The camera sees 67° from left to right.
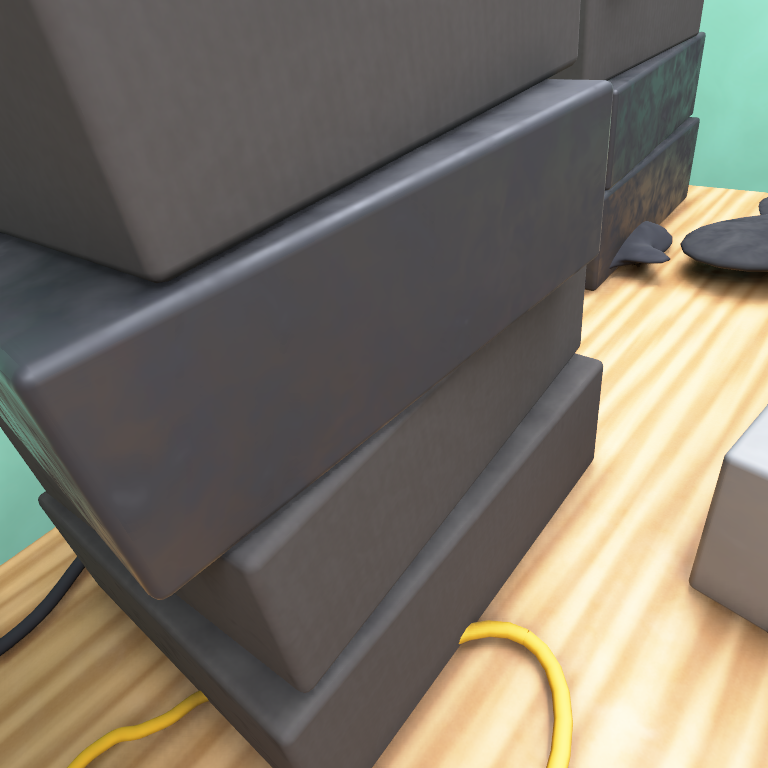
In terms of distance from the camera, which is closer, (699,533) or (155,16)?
(155,16)

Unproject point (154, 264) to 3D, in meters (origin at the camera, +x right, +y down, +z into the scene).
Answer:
(-0.098, -0.051, 0.248)

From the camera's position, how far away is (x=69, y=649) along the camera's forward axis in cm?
64.2

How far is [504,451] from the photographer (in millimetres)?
566

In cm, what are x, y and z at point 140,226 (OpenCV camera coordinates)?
(-10.0, -6.4, 23.8)

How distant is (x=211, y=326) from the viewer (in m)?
0.264

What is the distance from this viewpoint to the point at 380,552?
16.77 inches

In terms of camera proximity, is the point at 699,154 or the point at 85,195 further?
the point at 699,154

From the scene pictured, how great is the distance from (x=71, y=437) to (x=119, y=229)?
0.088 meters

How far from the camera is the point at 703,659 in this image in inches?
21.27

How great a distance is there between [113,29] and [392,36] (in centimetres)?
16.3

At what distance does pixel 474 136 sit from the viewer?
14.80 inches

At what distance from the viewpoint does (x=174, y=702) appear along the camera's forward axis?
57.8 cm

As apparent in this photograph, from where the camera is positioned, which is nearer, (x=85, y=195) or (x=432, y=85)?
(x=85, y=195)

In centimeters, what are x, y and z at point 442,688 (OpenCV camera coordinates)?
(5.6, 28.9, 55.3)

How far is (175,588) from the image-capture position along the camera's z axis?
301 mm

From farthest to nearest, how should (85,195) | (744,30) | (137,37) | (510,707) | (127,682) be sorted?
(744,30) → (127,682) → (510,707) → (85,195) → (137,37)

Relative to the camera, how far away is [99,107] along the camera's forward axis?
0.697 ft

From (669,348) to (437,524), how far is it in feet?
2.013

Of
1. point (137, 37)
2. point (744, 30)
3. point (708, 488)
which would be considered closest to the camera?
point (137, 37)

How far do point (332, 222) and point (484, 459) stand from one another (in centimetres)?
30.8

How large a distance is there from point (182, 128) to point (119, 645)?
59.5cm

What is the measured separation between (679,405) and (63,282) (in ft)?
2.569
